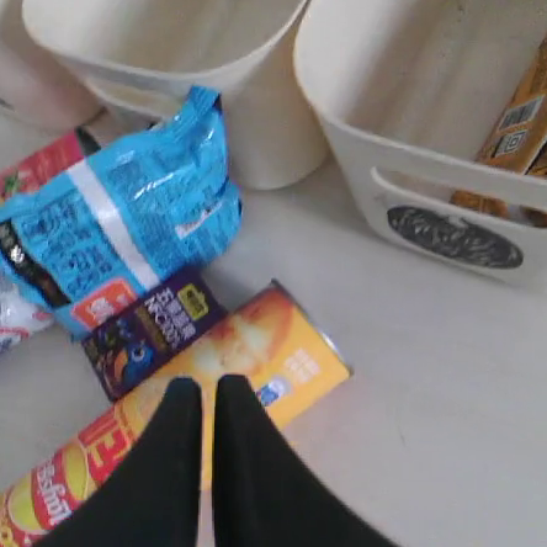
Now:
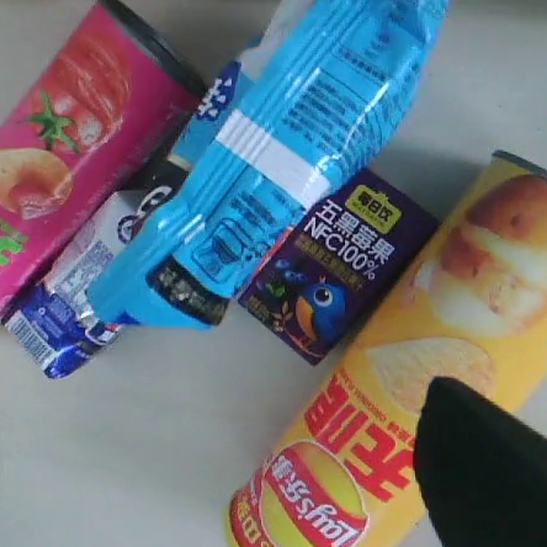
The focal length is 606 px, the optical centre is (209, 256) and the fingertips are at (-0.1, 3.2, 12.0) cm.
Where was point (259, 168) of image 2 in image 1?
[81, 192]
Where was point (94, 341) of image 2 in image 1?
out of view
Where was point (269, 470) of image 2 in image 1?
[37, 463]
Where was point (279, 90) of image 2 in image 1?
[109, 157]
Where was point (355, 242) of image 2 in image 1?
[174, 321]
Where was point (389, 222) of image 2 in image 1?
[200, 314]
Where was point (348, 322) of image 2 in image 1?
[146, 374]
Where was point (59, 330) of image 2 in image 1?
out of view
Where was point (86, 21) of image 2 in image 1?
[63, 138]
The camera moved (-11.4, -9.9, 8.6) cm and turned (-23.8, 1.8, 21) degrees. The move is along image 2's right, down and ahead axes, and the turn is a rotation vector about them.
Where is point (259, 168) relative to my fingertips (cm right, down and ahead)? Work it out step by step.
Same point in image 1: (81, 192)
Lens distortion: small
With the camera's turn undone = (81, 192) rotated by (23.8, -1.8, -21) degrees = (-23, -21)
Shift in x = -23 - 259 = -282 px
Pixels from centre = -23 - 209 = -232 px
Depth = (focal length · move right - pixels from centre · move ahead) / shift = (606 · (-11.4) - (-232) · 8.6) / (-282) = (-6908.4 - (-1995.2)) / (-282) = -4913.2 / (-282) = 17.4 cm
Right of the camera = (x - centre x) · depth / focal length = (259 - 209) · 17.4 / 606 = 1.4 cm
Down from the camera = (y - centre y) · depth / focal length = (168 - 256) · 17.4 / 606 = -2.5 cm
Offset = (right, down, depth) - fingertips = (1.4, -2.5, 17.4) - (-0.1, 3.2, 12.0) = (1.5, -5.7, 5.4) cm
Is that point where the fingertips would close? no
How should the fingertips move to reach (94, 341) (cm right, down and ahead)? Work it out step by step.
Same point in image 1: out of view, so can't triangulate
Depth by eye ≈ 31.5 cm
Right of the camera = (x - centre x) · depth / focal length = (94 - 209) · 31.5 / 606 = -6.0 cm
Down from the camera = (y - centre y) · depth / focal length = (341 - 256) · 31.5 / 606 = 4.4 cm
Offset = (right, down, depth) - fingertips = (-6.0, 4.4, 31.5) - (-0.1, 3.2, 12.0) = (-5.9, 1.2, 19.5) cm
Is that point where the fingertips would close? no
